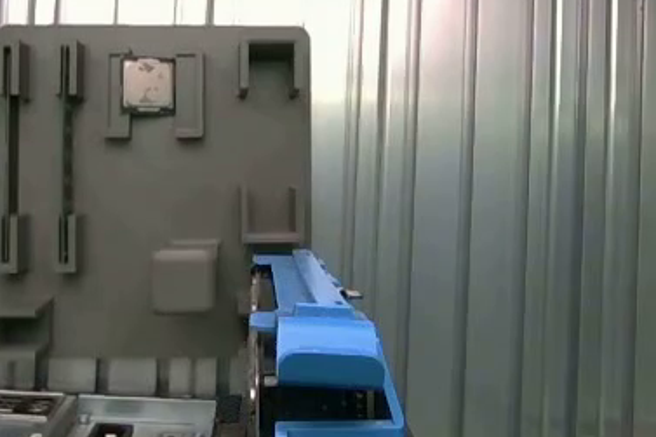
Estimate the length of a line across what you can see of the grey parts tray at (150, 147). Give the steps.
True span: about 21.4 cm
Opposite edges: (147, 26), (147, 356)
Span in the image = 356 - 26 = 330 px
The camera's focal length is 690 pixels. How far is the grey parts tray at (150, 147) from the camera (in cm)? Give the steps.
Depth = focal length * true span / span in the image = 690 * 21.4 / 330 = 44.7 cm
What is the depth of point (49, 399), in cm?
42.8
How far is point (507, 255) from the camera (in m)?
0.465
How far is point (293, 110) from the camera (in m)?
0.455
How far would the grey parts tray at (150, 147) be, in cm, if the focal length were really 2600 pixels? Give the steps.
Depth = focal length * true span / span in the image = 2600 * 21.4 / 330 = 168.6 cm
